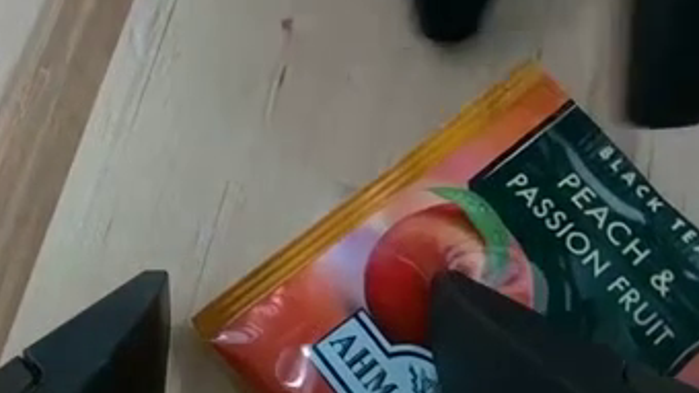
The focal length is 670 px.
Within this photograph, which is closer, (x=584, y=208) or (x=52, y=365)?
(x=52, y=365)

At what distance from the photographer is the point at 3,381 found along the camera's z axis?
2.54 inches

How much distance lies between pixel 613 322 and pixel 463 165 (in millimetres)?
32

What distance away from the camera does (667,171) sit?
127mm

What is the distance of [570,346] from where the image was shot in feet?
0.269

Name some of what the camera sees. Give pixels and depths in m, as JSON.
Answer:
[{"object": "red-orange tea sachet", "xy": [556, 262], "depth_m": 0.108}]

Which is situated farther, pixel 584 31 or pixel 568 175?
pixel 584 31

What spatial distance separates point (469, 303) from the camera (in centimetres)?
9.5

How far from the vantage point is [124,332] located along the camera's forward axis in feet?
0.255

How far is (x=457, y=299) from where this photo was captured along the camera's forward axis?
97 millimetres

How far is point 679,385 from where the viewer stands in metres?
0.074

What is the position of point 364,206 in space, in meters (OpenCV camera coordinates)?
(0.002, 0.002, 0.110)

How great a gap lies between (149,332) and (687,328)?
7.8cm

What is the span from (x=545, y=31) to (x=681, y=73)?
4.4cm

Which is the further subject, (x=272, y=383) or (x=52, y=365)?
(x=272, y=383)

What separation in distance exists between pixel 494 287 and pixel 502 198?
0.014 metres

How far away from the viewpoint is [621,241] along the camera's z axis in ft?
0.357

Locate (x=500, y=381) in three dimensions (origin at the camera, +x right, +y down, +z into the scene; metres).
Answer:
(0.018, 0.023, 0.086)
